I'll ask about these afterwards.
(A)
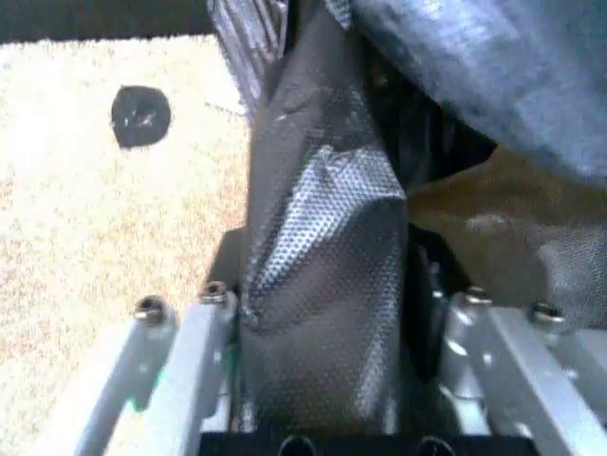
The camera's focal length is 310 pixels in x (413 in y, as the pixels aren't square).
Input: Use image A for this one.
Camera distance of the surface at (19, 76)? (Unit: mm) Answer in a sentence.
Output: The surface at (19, 76) lies at roughly 315 mm from the camera.
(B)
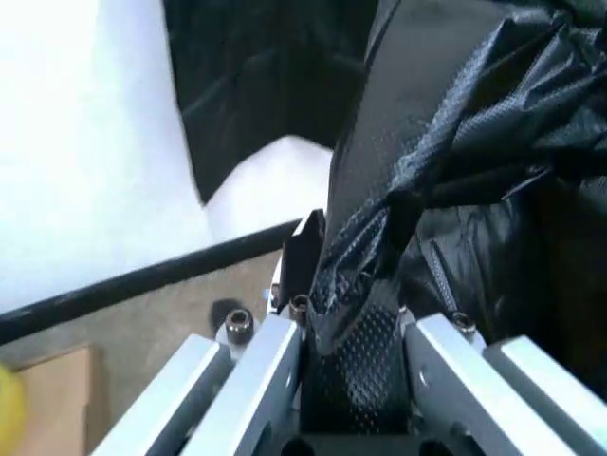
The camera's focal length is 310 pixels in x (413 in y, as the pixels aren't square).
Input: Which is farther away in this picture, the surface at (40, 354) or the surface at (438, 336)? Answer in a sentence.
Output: Out of the surface at (40, 354) and the surface at (438, 336), the one further from the camera is the surface at (40, 354).
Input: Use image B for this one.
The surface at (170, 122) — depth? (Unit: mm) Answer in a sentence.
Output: The depth at the surface at (170, 122) is 402 mm.
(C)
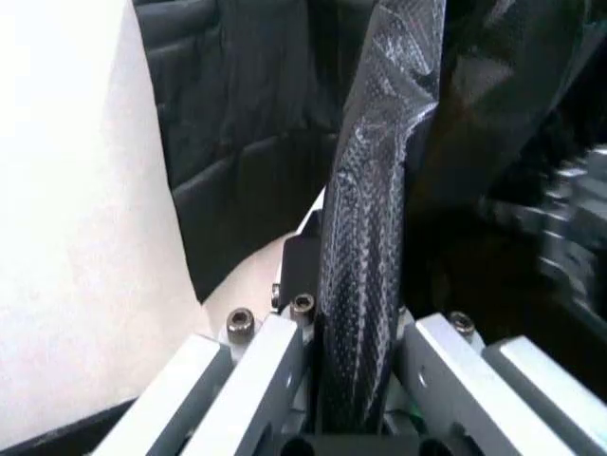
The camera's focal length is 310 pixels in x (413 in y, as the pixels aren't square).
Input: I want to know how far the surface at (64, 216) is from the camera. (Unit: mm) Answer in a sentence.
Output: The surface at (64, 216) has a depth from the camera of 336 mm.
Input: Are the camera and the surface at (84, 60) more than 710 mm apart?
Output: No
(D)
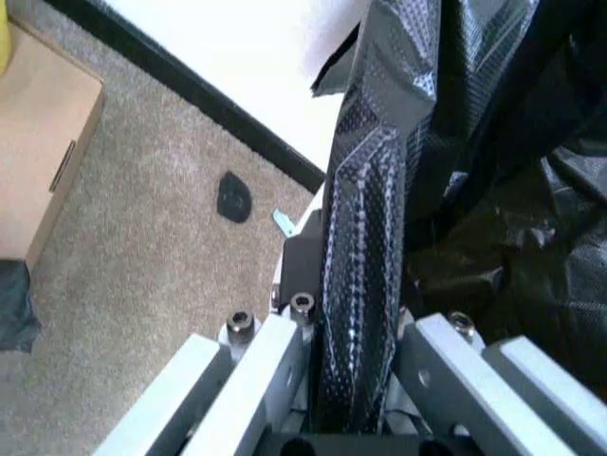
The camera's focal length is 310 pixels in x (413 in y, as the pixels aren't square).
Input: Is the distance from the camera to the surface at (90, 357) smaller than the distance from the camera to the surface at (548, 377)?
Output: No
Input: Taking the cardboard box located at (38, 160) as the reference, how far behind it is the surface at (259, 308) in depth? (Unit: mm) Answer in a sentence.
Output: The front-to-back separation from the cardboard box located at (38, 160) back to the surface at (259, 308) is 182 mm.
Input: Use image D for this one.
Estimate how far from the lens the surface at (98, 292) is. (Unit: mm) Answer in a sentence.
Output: The distance between the lens and the surface at (98, 292) is 366 mm.
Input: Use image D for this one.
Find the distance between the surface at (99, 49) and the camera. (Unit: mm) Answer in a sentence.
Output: The distance between the lens and the surface at (99, 49) is 421 mm.
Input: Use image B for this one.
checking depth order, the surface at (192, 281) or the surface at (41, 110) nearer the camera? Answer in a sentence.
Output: In the depth comparison of the surface at (192, 281) and the surface at (41, 110), the closer one is the surface at (41, 110).
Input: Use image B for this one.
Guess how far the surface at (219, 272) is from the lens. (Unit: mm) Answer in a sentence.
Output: By my estimate, the surface at (219, 272) is 590 mm from the camera.
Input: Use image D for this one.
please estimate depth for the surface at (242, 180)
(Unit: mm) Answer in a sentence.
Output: The depth at the surface at (242, 180) is 518 mm.
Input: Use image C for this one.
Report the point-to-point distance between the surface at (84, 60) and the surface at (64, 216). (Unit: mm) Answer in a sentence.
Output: The actual distance between the surface at (84, 60) and the surface at (64, 216) is close to 129 mm.
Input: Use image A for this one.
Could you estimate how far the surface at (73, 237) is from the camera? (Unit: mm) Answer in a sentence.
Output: Seen from the camera, the surface at (73, 237) lies at a depth of 294 mm.
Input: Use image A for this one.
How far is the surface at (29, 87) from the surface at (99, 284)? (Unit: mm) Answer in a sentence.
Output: The estimated distance from the surface at (99, 284) to the surface at (29, 87) is 176 mm.
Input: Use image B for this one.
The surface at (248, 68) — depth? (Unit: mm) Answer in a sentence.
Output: The image puts the surface at (248, 68) at a depth of 399 mm.
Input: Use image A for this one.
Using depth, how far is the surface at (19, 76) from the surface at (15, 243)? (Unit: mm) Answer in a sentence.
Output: The 3D distance between the surface at (19, 76) and the surface at (15, 243) comes to 134 mm.
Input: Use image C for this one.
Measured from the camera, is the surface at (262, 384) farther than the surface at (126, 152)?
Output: No
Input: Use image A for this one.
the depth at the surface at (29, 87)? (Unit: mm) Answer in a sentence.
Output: Measured from the camera, the surface at (29, 87) is 316 mm away.
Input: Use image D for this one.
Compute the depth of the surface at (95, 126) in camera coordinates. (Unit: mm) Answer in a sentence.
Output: In camera coordinates, the surface at (95, 126) has a depth of 389 mm.
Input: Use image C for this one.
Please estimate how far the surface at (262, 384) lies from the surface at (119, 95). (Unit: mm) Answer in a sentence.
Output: Measured in 3D, the distance from the surface at (262, 384) to the surface at (119, 95) is 334 mm.
